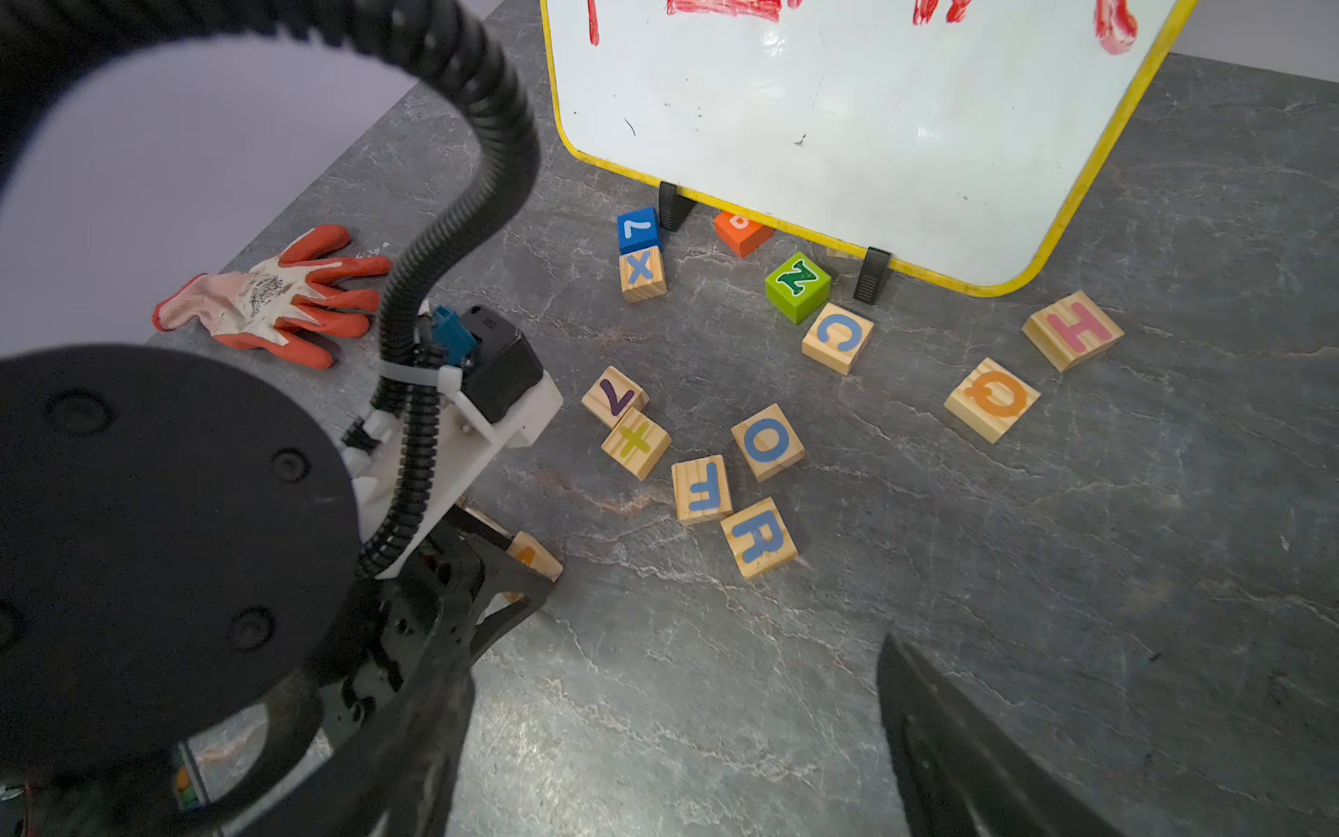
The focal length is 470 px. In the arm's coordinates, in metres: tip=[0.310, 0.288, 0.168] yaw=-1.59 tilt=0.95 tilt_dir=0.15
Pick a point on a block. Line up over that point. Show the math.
Block: pixel (992, 396)
Where the gripper would land: (744, 668)
Error right in the picture ≈ 0.135 m
Error up in the picture ≈ 0.117 m
Picture right, in the arm's axes = (cos(yaw), sin(yaw)) = (cos(-1.59), sin(-1.59)) = (-0.019, -1.000)
Picture up, in the arm's axes = (-sin(yaw), cos(yaw)) = (1.000, -0.019)
Move = error right × picture right + error up × picture up = 0.135 × (-0.019, -1.000) + 0.117 × (1.000, -0.019) = (0.114, -0.137) m
Goal = tip + move = (0.310, 0.288) + (0.114, -0.137) = (0.424, 0.151) m
Length of the move = √(0.114² + (-0.137)²) = 0.178 m
Lined up already (within 0.02 m)? 0.178 ≥ 0.02, so no
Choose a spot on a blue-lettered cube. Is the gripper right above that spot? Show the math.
Blue-lettered cube: pixel (639, 231)
Where the gripper would land: (744, 668)
Error right in the picture ≈ -0.057 m
Error up in the picture ≈ 0.258 m
Picture right, in the arm's axes = (cos(yaw), sin(yaw)) = (cos(-1.59), sin(-1.59)) = (-0.019, -1.000)
Picture up, in the arm's axes = (-sin(yaw), cos(yaw)) = (1.000, -0.019)
Move = error right × picture right + error up × picture up = -0.057 × (-0.019, -1.000) + 0.258 × (1.000, -0.019) = (0.259, 0.052) m
Goal = tip + move = (0.310, 0.288) + (0.259, 0.052) = (0.569, 0.340) m
Length of the move = √(0.259² + 0.052²) = 0.264 m
Lined up (within 0.02 m)? 0.264 ≥ 0.02, so no
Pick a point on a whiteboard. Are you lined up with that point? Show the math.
Whiteboard: pixel (923, 141)
Where the gripper would land: (744, 668)
Error right in the picture ≈ 0.110 m
Error up in the picture ≈ 0.220 m
Picture right, in the arm's axes = (cos(yaw), sin(yaw)) = (cos(-1.59), sin(-1.59)) = (-0.019, -1.000)
Picture up, in the arm's axes = (-sin(yaw), cos(yaw)) = (1.000, -0.019)
Move = error right × picture right + error up × picture up = 0.110 × (-0.019, -1.000) + 0.220 × (1.000, -0.019) = (0.218, -0.114) m
Goal = tip + move = (0.310, 0.288) + (0.218, -0.114) = (0.528, 0.174) m
Length of the move = √(0.218² + (-0.114)²) = 0.246 m
Lined up (within 0.02 m)? 0.246 ≥ 0.02, so no
